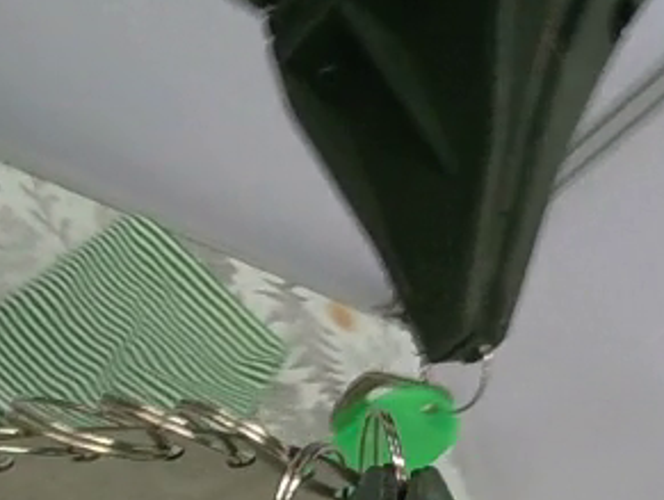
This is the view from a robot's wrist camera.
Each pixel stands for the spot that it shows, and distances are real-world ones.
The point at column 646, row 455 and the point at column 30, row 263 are 56cm apart.
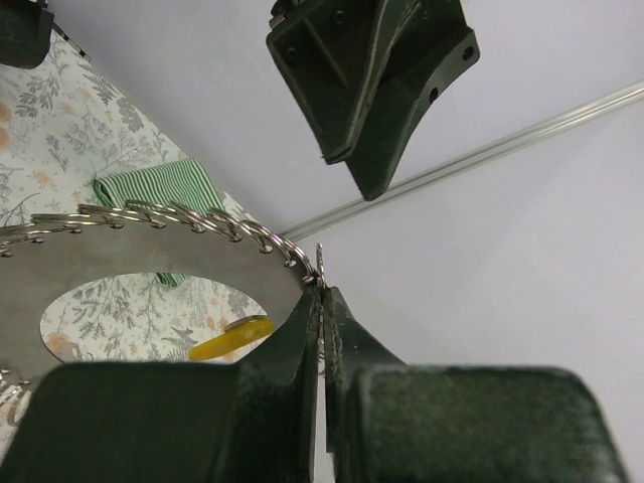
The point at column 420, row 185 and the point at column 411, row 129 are 82cm apart.
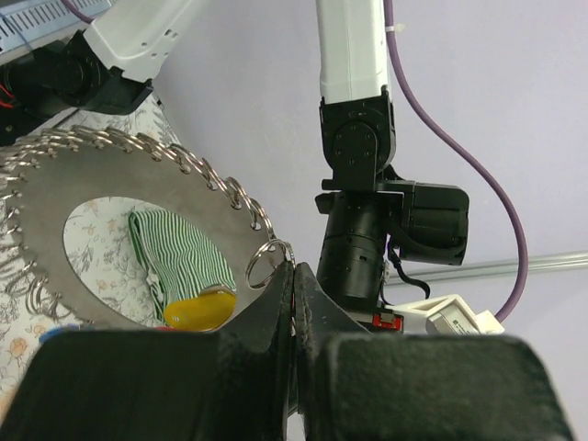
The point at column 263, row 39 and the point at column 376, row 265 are 52cm apart.
